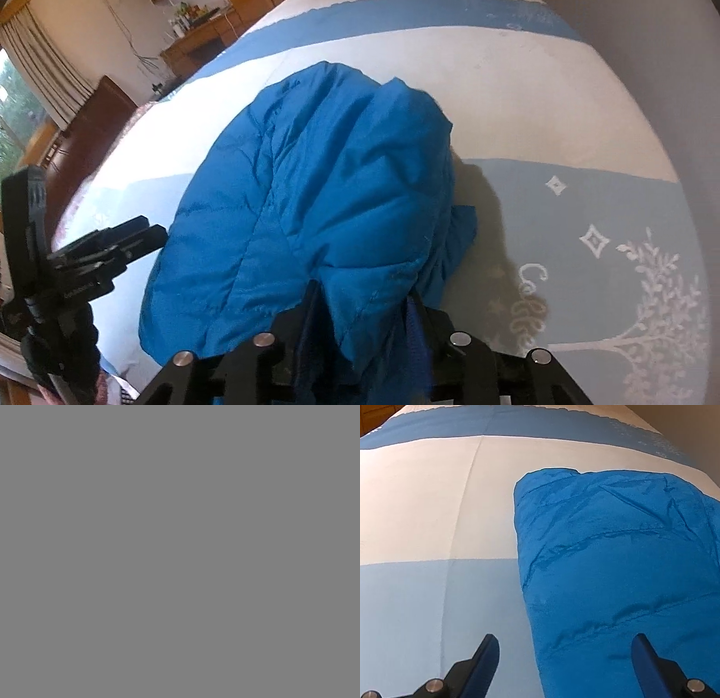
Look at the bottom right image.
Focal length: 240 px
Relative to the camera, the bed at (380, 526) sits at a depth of 27 cm.
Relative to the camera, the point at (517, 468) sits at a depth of 37 cm.
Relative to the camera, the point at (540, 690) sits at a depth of 17 cm.
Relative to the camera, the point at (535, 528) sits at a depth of 20 cm.
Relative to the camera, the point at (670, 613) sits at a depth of 12 cm.
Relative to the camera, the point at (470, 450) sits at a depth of 41 cm.
